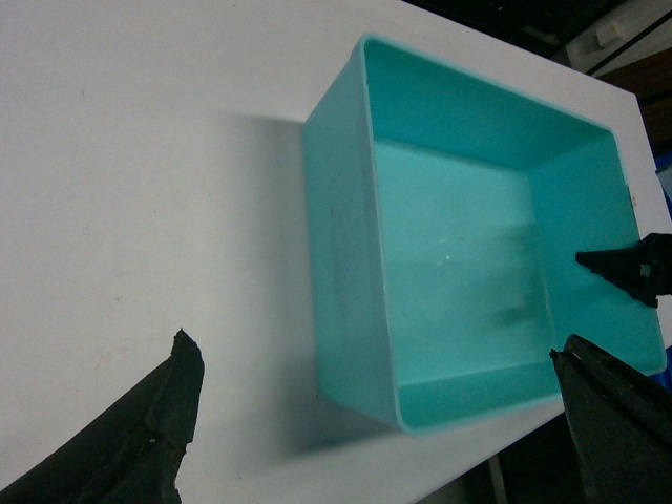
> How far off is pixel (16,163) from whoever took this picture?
Roughly 22 cm.
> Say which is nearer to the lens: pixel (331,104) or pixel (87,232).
That's pixel (87,232).
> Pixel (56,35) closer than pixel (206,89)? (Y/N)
Y.
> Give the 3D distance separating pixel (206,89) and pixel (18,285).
My estimate is 17 cm.
